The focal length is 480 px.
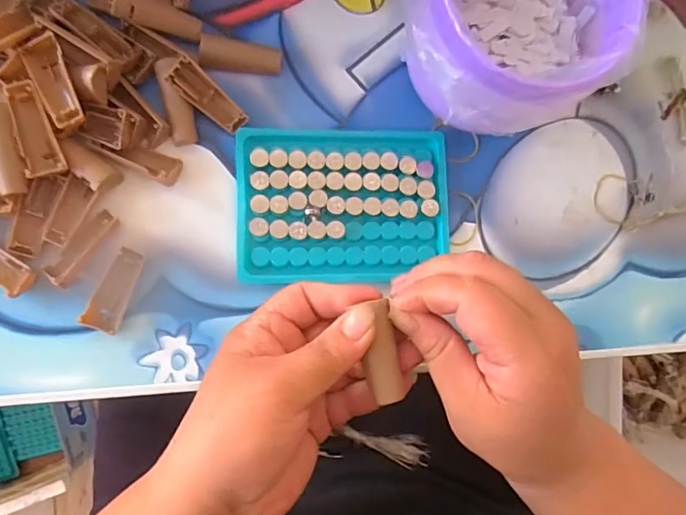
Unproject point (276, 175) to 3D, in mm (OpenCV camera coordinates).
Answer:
(-41, -49, 293)

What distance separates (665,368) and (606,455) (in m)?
0.388

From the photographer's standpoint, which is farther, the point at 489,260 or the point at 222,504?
the point at 489,260

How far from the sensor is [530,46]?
0.272 meters

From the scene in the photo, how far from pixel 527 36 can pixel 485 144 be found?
7.1 centimetres

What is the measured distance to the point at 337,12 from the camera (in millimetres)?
321

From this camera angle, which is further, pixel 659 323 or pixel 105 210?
pixel 659 323

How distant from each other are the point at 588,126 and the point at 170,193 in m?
0.281

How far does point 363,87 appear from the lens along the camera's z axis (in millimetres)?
318

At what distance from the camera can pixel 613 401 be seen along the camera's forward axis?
47.1 cm

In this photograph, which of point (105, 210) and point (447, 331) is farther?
point (105, 210)

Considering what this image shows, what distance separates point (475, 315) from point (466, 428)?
0.191ft

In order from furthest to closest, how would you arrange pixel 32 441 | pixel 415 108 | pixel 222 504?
pixel 32 441, pixel 415 108, pixel 222 504

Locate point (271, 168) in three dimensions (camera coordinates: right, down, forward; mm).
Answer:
(-44, -54, 294)

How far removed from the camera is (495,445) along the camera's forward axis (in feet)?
0.716

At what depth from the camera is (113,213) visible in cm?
28.4

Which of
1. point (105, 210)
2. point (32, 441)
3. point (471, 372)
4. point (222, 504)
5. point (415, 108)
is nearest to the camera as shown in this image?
point (222, 504)

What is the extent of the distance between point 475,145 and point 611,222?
10.6 cm

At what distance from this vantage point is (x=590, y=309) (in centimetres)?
32.3

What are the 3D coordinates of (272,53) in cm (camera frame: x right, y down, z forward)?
(-4.4, -12.7, 30.2)

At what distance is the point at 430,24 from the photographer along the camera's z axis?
246 mm

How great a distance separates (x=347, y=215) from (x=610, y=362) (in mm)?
340

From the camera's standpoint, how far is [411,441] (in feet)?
0.857
